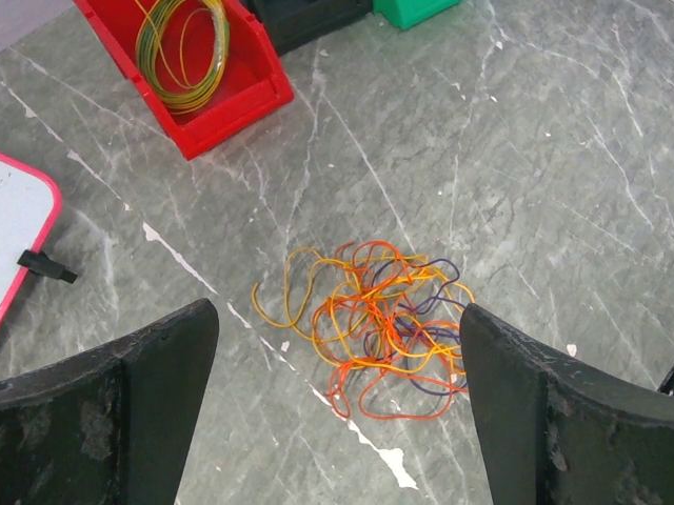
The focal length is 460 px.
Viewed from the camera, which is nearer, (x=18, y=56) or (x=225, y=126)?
(x=225, y=126)

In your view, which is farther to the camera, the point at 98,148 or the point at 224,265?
the point at 98,148

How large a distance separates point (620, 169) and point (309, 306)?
335 millimetres

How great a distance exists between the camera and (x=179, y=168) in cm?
44.6

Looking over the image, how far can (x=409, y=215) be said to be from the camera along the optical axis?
0.424 m

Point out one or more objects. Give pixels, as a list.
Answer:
- coiled yellow cable (184, 47)

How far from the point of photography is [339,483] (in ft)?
1.137

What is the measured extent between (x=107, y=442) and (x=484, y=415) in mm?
88

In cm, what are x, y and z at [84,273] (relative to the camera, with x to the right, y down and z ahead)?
(-22.3, 1.8, 41.0)

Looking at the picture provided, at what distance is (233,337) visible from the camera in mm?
388

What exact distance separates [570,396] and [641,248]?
1.369 ft

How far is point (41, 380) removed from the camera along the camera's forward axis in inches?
3.25

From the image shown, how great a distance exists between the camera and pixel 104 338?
1.278ft

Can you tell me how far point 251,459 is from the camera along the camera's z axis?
1.162ft

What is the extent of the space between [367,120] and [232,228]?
0.174 m

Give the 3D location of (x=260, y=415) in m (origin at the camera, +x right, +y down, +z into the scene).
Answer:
(-0.061, 0.130, 0.365)

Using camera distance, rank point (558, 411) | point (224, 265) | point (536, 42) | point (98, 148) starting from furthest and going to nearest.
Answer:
point (536, 42)
point (98, 148)
point (224, 265)
point (558, 411)

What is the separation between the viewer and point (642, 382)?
36.7cm
